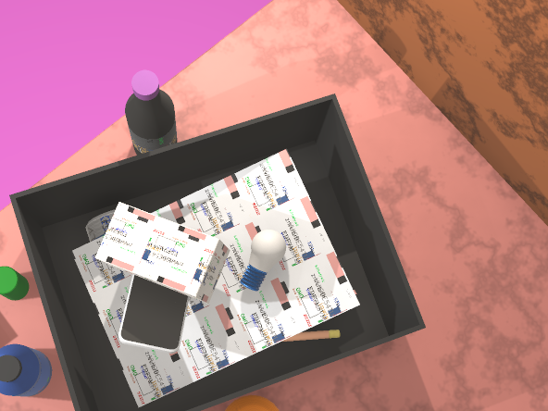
1. Quick one: depth of point x=466, y=302? [mm] Return JSON.
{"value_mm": 1170}
2. How far is the bulb at x=263, y=257 from me, looking through this camera? [mm] Return JSON.
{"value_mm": 1009}
3. Give me the range from the camera to the box at x=163, y=252. [mm] Return JSON.
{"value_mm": 949}
4. So how far away from us is the bottle at x=18, y=370 in this picture? [mm] Return JSON.
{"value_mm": 978}
5. Length of the straight line joining point x=542, y=71 and the box at x=163, y=252? [mm] Return JSON.
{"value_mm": 471}
6. In this picture, how far from the camera is point x=76, y=391? [mm] Return JSON.
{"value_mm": 952}
